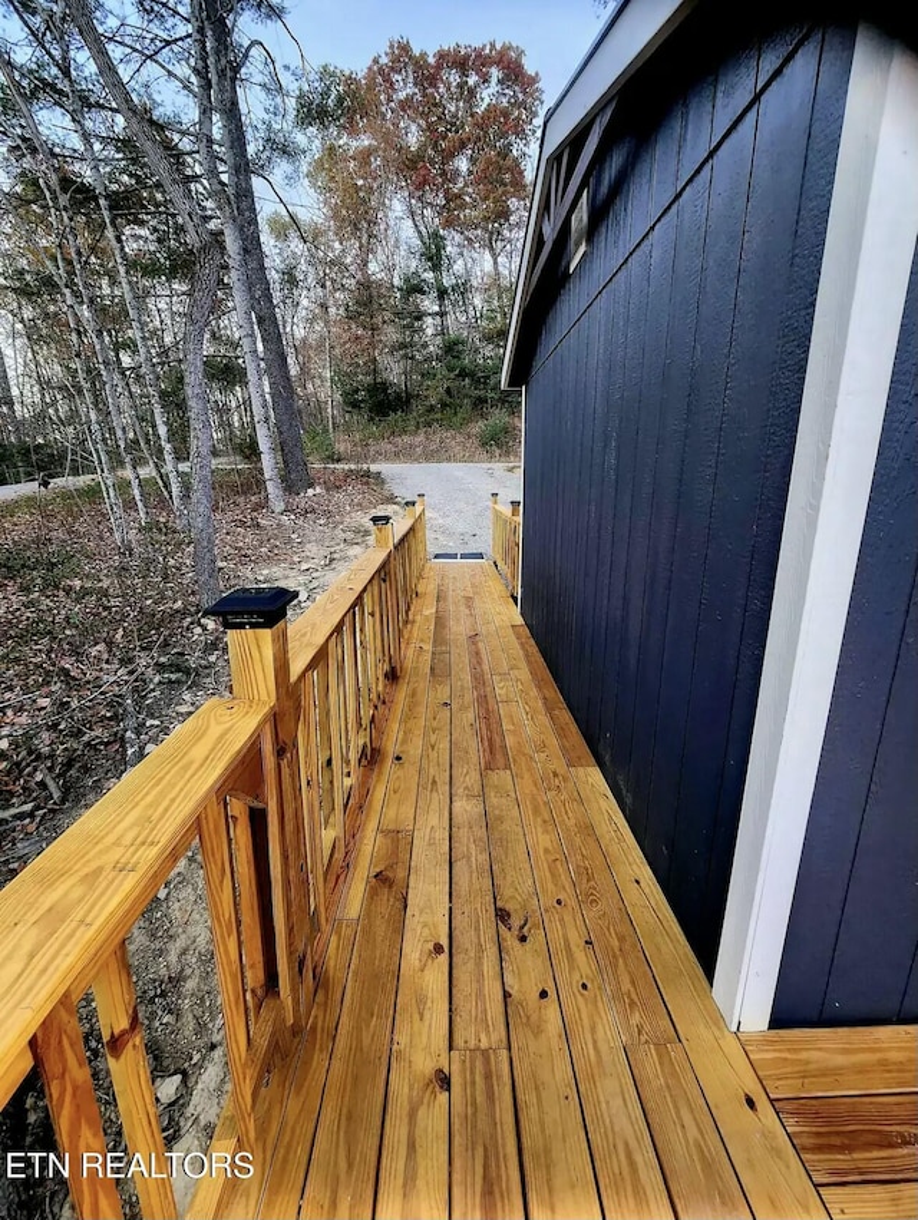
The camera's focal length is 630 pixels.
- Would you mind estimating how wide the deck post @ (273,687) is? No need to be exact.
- 9 centimeters
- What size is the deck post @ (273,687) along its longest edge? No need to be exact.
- 114 centimeters
